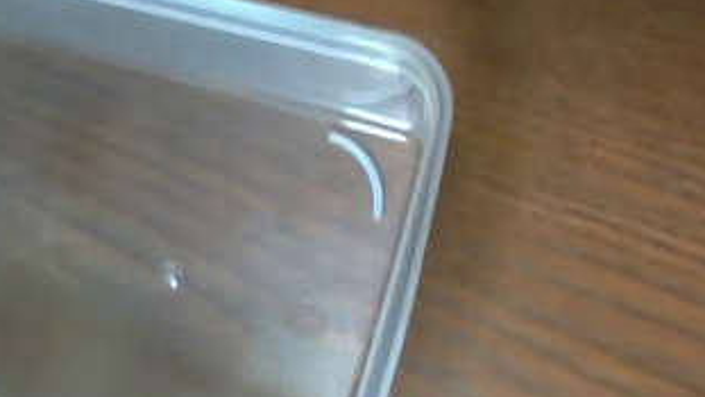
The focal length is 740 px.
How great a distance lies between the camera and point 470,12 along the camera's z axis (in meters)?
0.292

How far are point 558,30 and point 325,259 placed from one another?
0.122 m

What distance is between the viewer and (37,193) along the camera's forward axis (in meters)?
0.313

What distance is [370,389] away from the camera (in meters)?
0.282

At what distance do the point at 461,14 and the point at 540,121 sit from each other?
0.166ft

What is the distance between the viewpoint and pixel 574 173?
28.3 centimetres

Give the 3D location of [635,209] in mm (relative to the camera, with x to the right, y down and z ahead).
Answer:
(102, 5, 279)

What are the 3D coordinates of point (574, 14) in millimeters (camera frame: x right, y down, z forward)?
(81, -67, 286)

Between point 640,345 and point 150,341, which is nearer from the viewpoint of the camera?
point 640,345

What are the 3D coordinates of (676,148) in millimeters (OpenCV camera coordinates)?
(115, -17, 279)

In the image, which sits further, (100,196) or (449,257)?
(100,196)

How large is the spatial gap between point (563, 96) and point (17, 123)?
0.228m

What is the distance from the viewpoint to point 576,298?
0.280 metres

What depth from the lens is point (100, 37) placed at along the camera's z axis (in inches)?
12.18

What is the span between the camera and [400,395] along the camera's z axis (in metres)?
0.286

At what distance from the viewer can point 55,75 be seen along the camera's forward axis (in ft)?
1.033

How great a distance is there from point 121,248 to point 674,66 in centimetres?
22.5

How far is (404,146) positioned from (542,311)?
0.081 m

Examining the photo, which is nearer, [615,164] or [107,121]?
[615,164]

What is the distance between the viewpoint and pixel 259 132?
11.82 inches

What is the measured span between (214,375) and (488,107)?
152 mm
